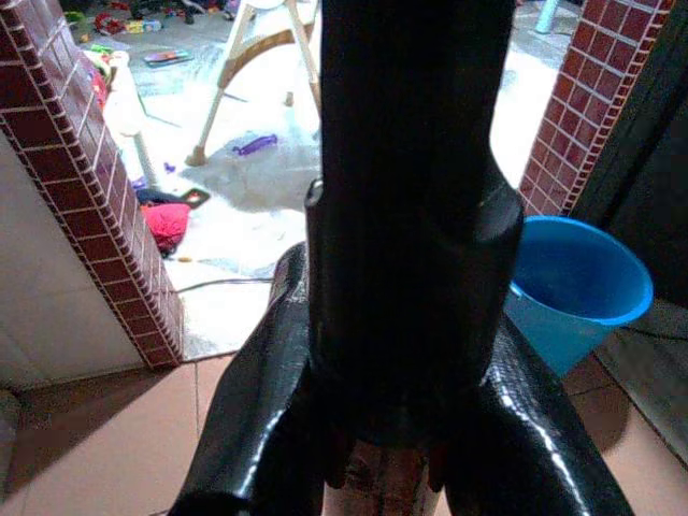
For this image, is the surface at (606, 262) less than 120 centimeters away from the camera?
Yes.
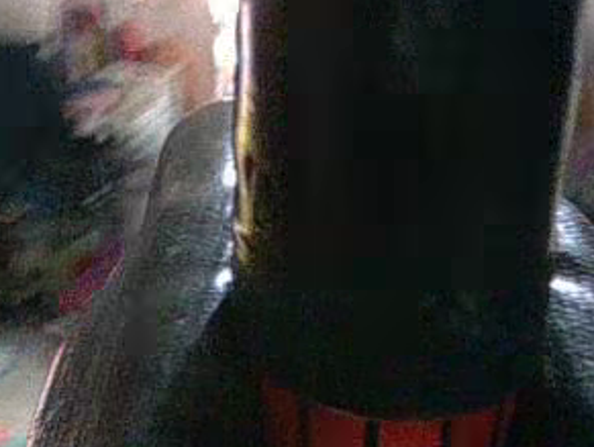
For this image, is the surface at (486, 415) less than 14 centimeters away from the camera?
Yes.
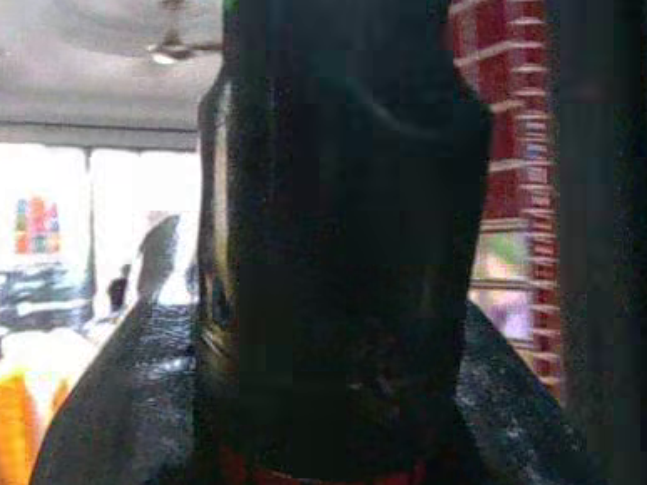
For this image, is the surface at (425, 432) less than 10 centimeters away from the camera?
Yes.
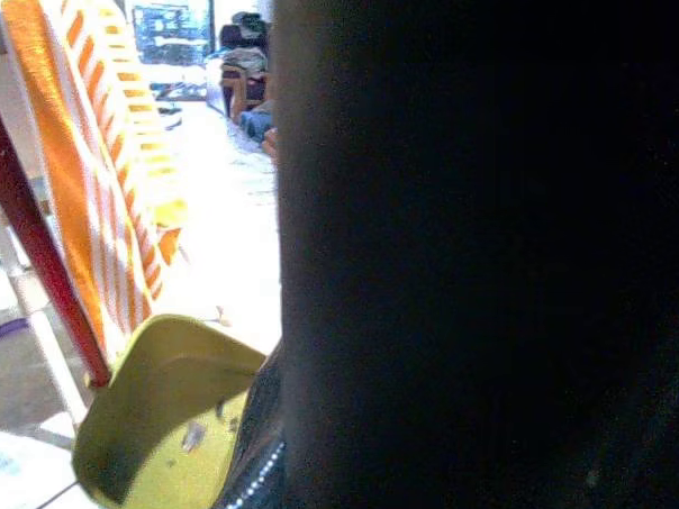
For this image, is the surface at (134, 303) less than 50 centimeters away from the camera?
No.
